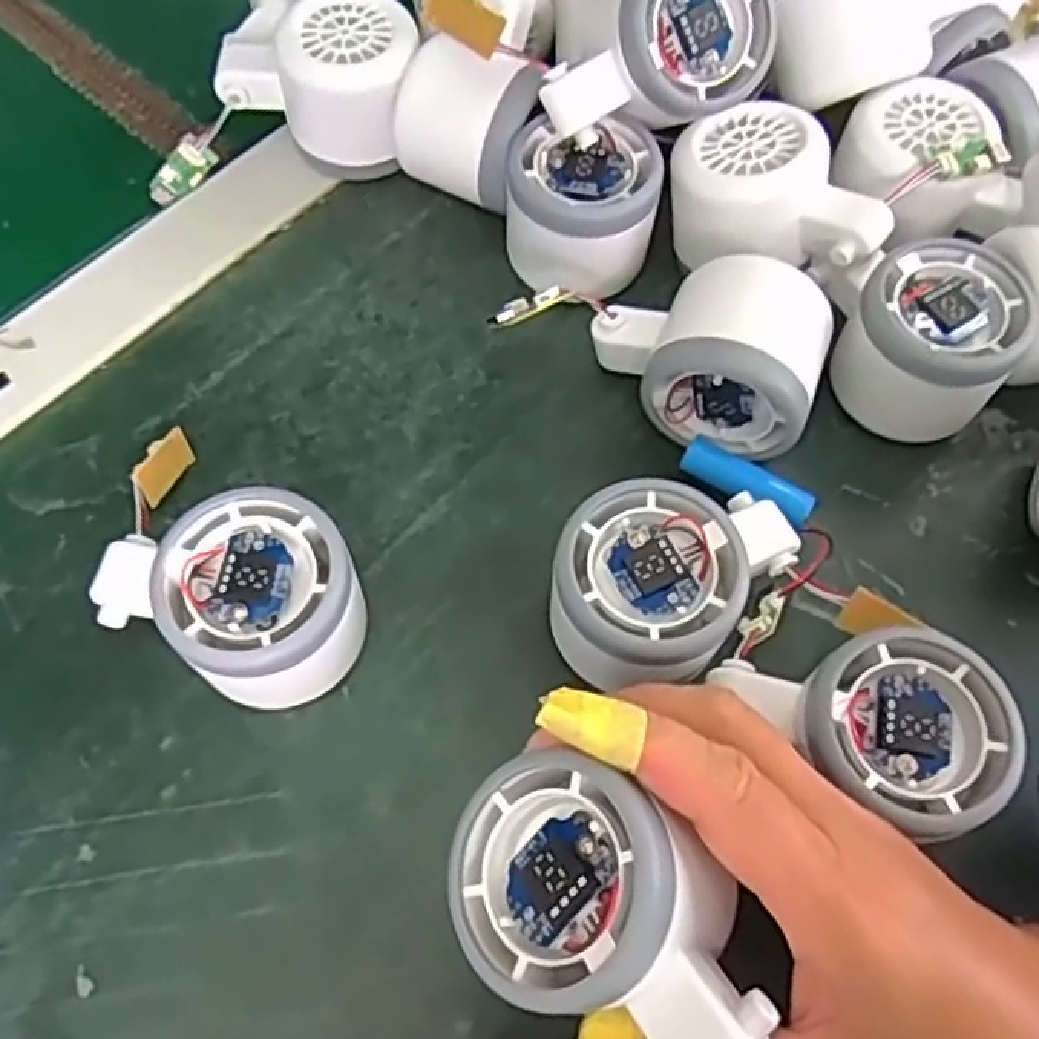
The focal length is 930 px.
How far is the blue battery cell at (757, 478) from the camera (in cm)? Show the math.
Endpoints: (684, 451), (812, 513)
Actual size ≈ 5.2 cm
Size in the image = sqrt((812 - 684)^2 + (513 - 451)^2) = 142 px
Distance from the camera = focal length * actual size / size in the image = 930 * 5.2 / 142 = 34.1 cm
